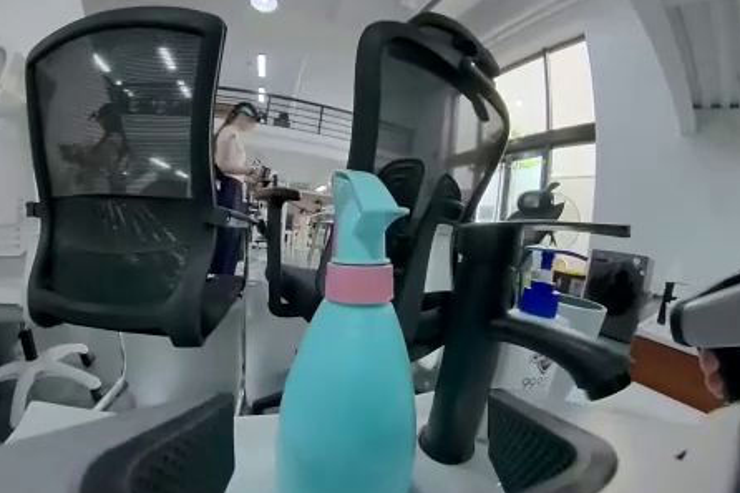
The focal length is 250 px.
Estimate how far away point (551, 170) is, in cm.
322.9
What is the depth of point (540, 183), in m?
3.448
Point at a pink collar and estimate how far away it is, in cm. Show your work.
Position in the image: (362, 284)
Endpoints: (326, 283), (392, 283)
Size in pixels = 392 - 326 = 66 px
Physical size: about 2.8 cm
Distance = focal length * physical size / size in pixels = 250 * 2.8 / 66 = 10.6 cm
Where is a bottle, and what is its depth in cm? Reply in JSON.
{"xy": [345, 422], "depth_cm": 9.4}
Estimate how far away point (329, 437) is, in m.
0.088
